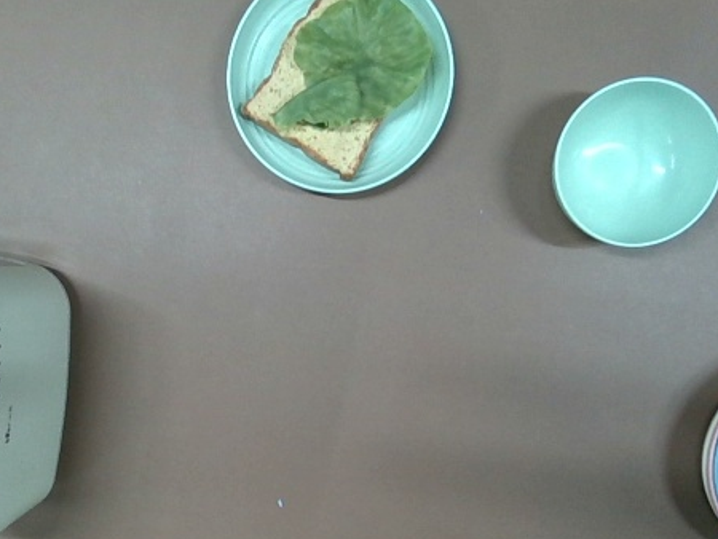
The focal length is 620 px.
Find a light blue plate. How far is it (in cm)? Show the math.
Pixel: (402, 139)
Opposite edges: (227, 83), (452, 83)
Size in pixels = 452 − 227 = 225 px
True size ≈ 19.8 cm
Depth = focal length × true size / size in pixels = 620 × 19.8 / 225 = 54.6 cm
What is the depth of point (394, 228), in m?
0.574
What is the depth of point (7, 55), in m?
0.580
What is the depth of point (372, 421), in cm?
60.1
